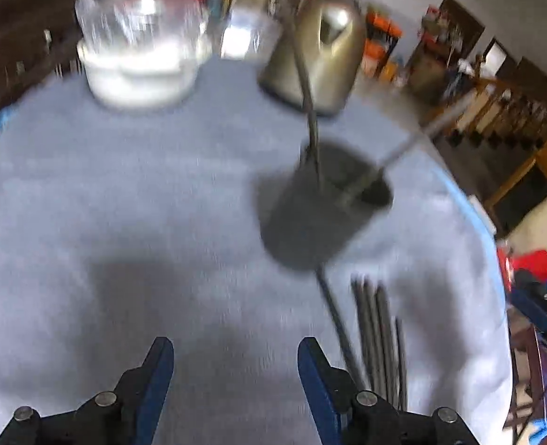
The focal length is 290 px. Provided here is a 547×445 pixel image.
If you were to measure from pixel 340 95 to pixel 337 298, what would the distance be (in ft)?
1.139

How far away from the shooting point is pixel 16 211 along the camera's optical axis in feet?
0.629

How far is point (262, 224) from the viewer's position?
0.283m

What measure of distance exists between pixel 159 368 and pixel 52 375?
0.432ft

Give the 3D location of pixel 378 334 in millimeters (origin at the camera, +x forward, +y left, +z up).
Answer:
(252, -106, -104)

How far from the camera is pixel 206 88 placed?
427mm

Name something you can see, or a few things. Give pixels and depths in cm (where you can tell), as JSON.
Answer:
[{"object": "gold metal canister", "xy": [321, 56], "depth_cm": 39.7}, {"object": "dark utensil cup", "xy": [321, 209], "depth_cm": 22.1}, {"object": "grey tablecloth", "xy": [122, 211], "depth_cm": 23.6}, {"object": "clear bowl", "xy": [143, 56]}]

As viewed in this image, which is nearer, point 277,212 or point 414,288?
point 277,212

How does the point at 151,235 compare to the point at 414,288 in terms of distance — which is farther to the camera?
the point at 414,288

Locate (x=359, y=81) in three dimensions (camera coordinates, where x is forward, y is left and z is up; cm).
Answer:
(304.9, -106.1, 170.1)

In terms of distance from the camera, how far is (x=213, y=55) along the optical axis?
0.539 meters

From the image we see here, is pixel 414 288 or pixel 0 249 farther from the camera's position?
pixel 414 288

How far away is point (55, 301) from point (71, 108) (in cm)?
28.3

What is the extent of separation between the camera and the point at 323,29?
1.218 ft

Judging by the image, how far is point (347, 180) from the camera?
10.00 inches

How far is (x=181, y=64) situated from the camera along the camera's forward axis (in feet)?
0.947

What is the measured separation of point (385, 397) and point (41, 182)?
0.394 m

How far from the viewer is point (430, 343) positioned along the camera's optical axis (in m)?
0.273
